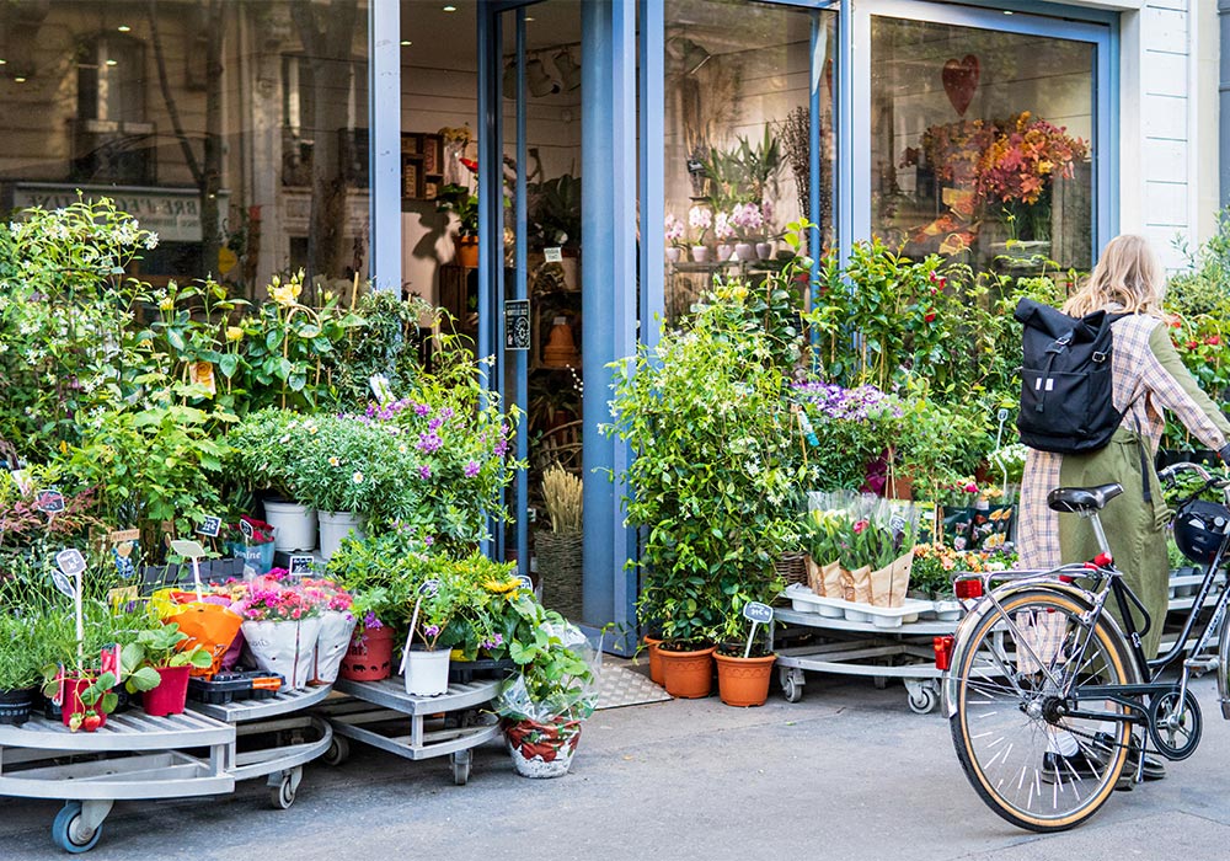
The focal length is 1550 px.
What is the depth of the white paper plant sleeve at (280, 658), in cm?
517.6
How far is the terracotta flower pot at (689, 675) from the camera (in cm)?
694.1
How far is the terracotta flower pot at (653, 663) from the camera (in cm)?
709.8
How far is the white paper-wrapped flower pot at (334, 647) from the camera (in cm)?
532.4
